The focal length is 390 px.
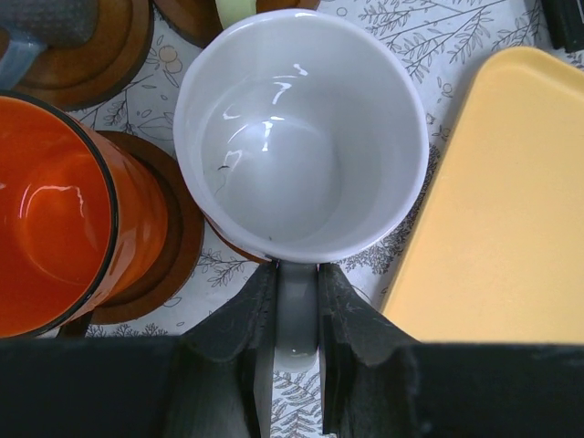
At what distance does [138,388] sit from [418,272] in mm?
230

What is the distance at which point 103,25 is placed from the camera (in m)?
0.225

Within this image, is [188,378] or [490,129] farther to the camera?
[490,129]

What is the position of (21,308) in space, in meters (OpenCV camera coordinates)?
(-0.113, 0.037, 0.166)

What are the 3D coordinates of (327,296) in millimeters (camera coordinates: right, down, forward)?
(9, 20, 103)

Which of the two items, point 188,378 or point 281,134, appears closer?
point 188,378

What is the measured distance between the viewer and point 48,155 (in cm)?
20.5

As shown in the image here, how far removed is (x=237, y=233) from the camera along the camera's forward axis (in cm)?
12.3

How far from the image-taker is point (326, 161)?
0.541 feet

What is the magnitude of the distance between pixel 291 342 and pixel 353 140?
86mm

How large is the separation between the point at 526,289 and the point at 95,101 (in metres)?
0.289

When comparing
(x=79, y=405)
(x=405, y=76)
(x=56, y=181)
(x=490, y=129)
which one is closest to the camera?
(x=79, y=405)

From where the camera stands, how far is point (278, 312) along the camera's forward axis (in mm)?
116

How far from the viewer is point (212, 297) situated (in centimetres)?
23.7

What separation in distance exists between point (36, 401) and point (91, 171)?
21.1 cm

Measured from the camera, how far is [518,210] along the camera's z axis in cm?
24.7

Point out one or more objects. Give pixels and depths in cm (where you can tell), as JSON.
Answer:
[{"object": "yellow tray", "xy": [558, 219], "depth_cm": 24.9}, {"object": "dark-brown coaster", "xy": [250, 255]}, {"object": "white cup", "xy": [301, 137], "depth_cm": 16.5}, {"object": "orange-red cup", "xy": [20, 210], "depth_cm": 21.2}, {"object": "blue-grey cup", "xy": [11, 27], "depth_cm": 17.9}]

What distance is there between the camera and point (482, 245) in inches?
9.64
